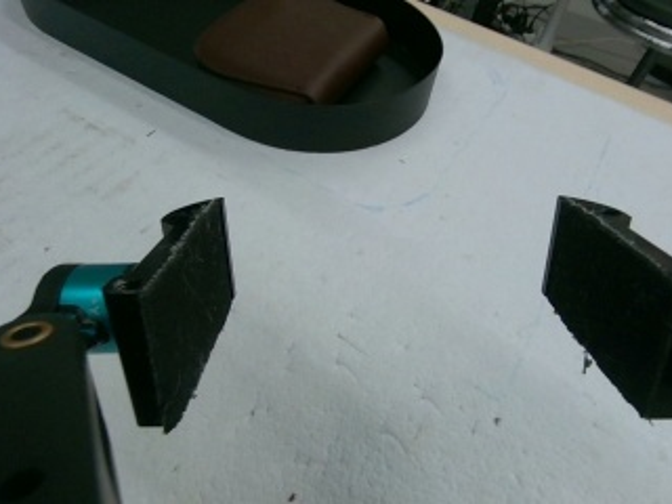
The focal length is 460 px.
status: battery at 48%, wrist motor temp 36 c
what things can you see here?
a dark tray with a brown leather-looking item in it, a white work surface, the gripper's two black fingers, and some cables and part of a stool in the background.
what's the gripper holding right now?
nothing, it's empty
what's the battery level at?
48%
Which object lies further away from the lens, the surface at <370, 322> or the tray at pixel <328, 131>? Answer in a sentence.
It's the tray at pixel <328, 131>.
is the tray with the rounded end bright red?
no, the tray with the rounded end is black or very dark.
